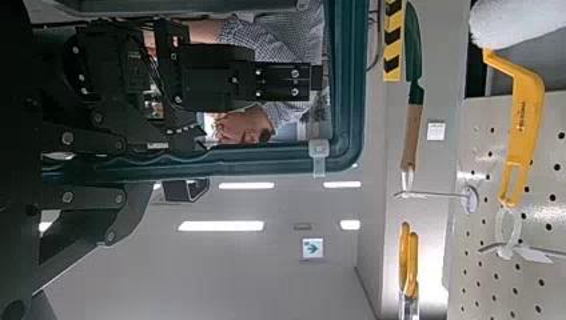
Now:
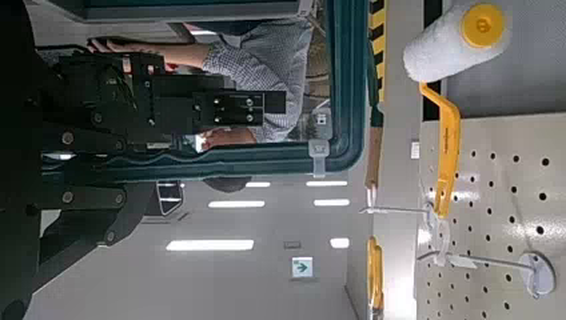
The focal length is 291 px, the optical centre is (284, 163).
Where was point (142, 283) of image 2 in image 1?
[156, 262]
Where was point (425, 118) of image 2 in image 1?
[467, 95]
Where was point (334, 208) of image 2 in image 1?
[345, 190]
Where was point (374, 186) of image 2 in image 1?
[411, 168]
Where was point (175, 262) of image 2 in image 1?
[186, 243]
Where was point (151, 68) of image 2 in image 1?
[176, 39]
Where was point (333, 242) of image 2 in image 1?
[343, 223]
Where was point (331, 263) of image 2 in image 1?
[342, 244]
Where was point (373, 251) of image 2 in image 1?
[407, 238]
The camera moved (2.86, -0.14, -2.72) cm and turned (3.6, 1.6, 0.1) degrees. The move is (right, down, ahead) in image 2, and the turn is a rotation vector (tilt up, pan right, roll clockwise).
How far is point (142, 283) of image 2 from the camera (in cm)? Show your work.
Match in image 1: (156, 262)
Lens distortion: small
Without the rotation = (156, 262) rotated by (-3.6, -1.6, -0.1) degrees = (143, 285)
Shift in y = 285 - 283 = 2 px, too small to triangulate
Estimated depth ≈ 302.5 cm
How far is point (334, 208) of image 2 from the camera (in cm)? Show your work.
Match in image 1: (345, 190)
Lens distortion: small
Without the rotation = (345, 190) rotated by (-3.6, -1.6, -0.1) degrees = (337, 208)
Shift in x = 337 - 334 = 3 px, too small to triangulate
Estimated depth ≈ 356.5 cm
